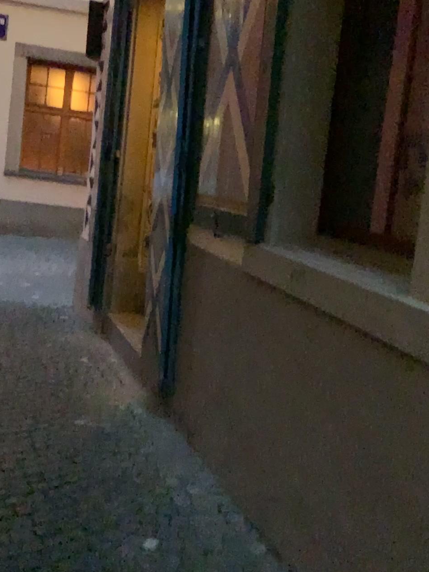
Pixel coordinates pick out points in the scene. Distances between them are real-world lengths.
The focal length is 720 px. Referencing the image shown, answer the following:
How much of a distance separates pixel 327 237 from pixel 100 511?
4.56 feet

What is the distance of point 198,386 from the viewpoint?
354 cm

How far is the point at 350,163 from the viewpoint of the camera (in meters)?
2.94

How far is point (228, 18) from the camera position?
3.23 meters

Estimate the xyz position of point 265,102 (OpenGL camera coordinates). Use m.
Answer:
(0.21, 0.74, -2.88)

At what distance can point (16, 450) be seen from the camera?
339cm

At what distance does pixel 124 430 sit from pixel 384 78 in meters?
2.16

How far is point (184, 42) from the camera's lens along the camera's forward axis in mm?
3683

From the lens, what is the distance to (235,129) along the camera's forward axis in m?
3.14

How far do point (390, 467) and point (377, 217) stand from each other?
980mm

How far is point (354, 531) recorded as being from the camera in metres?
2.18

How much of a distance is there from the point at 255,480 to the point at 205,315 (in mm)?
906

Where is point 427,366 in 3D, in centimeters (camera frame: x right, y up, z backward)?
(56, -21, -189)

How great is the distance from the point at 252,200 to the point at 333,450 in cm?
110

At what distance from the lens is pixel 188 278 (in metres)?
3.73

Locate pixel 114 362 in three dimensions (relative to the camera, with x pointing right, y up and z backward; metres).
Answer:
(-0.69, -0.53, -4.99)

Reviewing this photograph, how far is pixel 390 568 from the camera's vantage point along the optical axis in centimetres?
199

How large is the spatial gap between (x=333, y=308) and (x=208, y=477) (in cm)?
124
